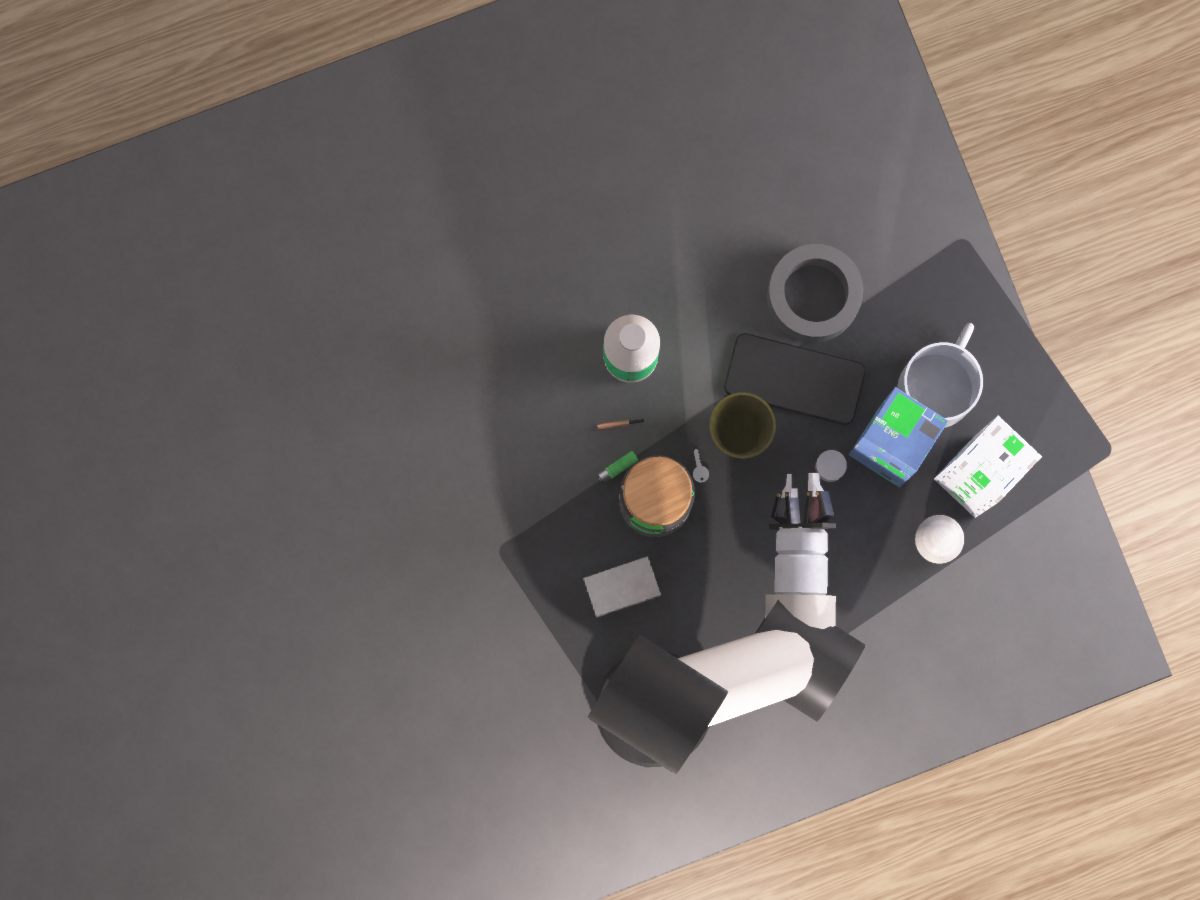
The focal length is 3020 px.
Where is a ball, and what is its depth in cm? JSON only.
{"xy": [939, 539], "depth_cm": 352.3}
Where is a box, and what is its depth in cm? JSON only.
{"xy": [987, 467], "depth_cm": 337.5}
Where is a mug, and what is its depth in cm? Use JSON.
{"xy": [944, 378], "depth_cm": 359.7}
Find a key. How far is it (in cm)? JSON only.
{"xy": [700, 469], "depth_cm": 358.5}
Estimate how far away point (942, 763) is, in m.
3.553
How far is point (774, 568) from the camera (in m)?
3.576
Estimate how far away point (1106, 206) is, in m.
4.396
